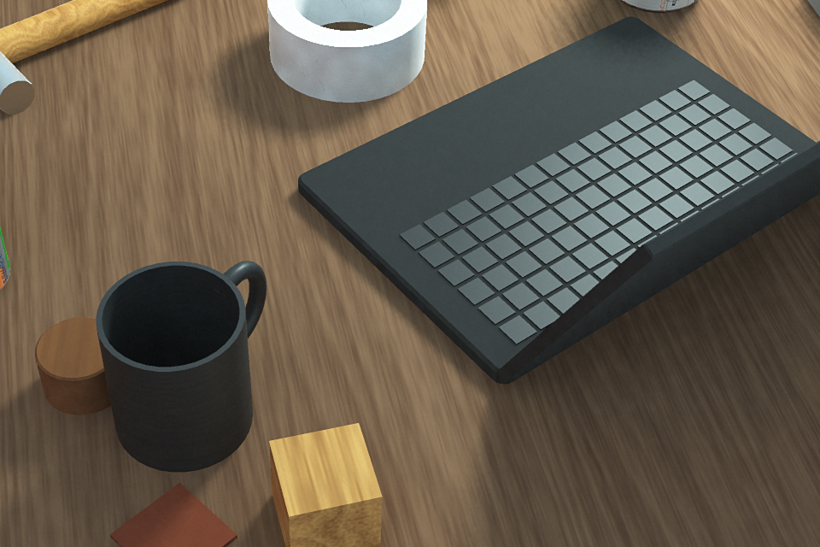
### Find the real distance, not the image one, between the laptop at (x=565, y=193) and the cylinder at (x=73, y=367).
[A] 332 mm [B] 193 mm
[A] 332 mm

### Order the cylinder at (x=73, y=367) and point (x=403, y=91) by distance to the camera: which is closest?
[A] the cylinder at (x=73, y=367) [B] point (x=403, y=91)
[A] the cylinder at (x=73, y=367)

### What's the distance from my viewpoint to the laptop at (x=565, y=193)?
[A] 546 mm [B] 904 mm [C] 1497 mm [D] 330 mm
[B] 904 mm

